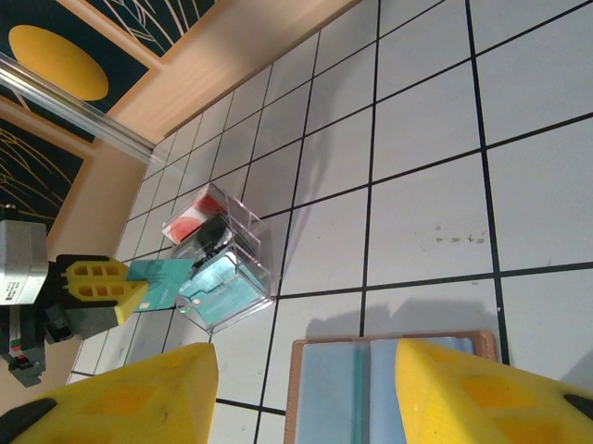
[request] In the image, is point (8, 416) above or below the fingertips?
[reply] below
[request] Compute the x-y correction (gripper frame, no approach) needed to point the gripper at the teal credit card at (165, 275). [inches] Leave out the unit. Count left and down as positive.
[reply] (4.6, 4.3)
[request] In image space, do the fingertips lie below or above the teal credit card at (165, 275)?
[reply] below
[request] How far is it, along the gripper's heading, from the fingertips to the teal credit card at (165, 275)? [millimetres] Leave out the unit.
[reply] 200
